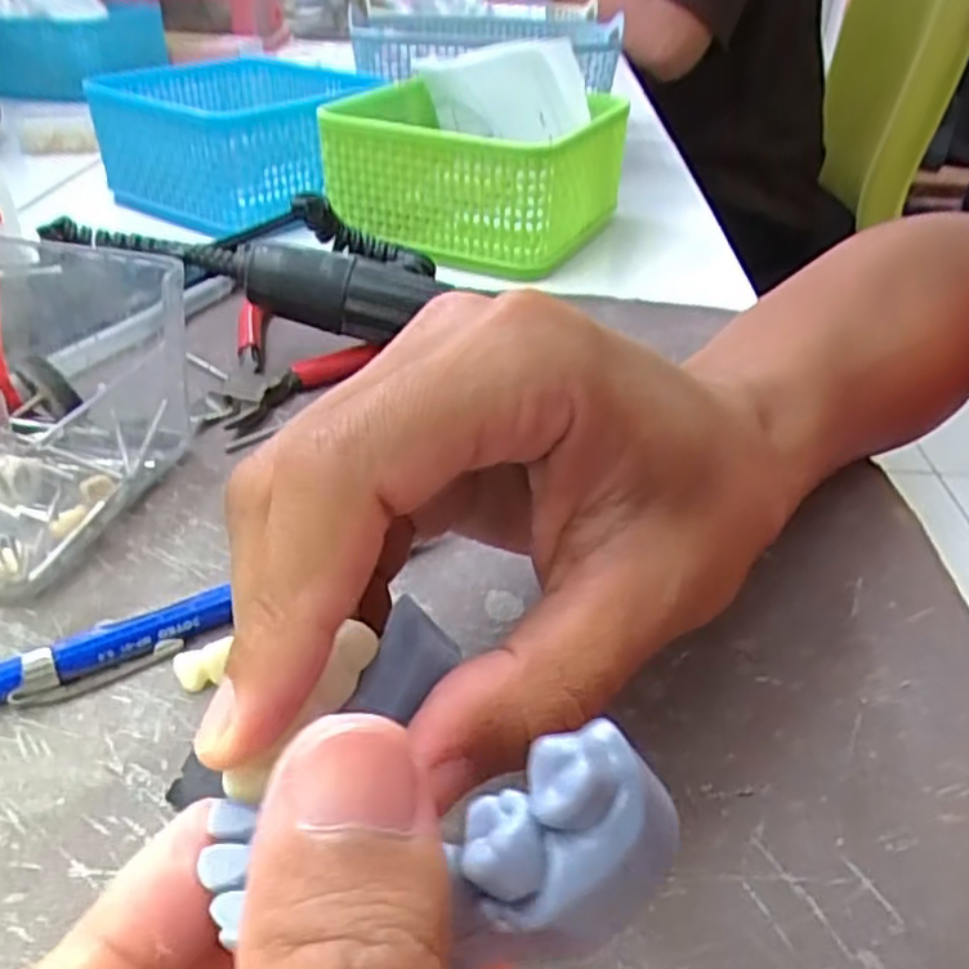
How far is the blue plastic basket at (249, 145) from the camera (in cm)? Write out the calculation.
Edge pixels: (92, 121), (379, 84)
Actual size ~ 16.7 cm
Size in the image = sqrt((379 - 92)**2 + (121 - 84)**2) = 289 px
Focal length ~ 860 px
Distance = focal length * actual size / size in the image = 860 * 16.7 / 289 = 49.7 cm
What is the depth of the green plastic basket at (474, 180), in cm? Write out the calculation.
Edge pixels: (321, 163), (620, 186)
Actual size ~ 15.9 cm
Size in the image = sqrt((620 - 321)**2 + (186 - 163)**2) = 300 px
Distance = focal length * actual size / size in the image = 860 * 15.9 / 300 = 45.6 cm
